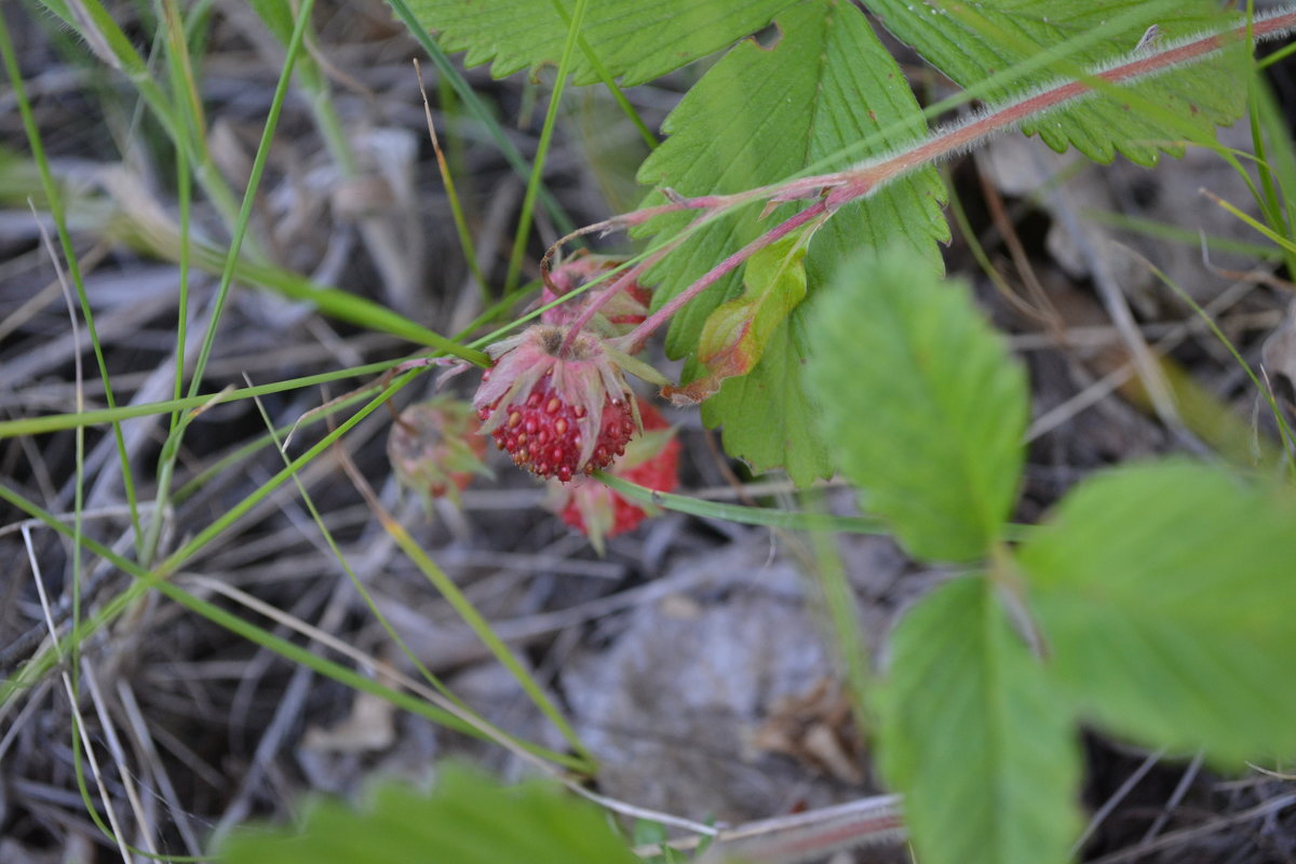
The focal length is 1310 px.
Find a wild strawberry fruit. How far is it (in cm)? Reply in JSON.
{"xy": [556, 403], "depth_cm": 11.1}
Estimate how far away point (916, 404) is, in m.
0.08
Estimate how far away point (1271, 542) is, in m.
0.07
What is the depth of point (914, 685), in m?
0.08
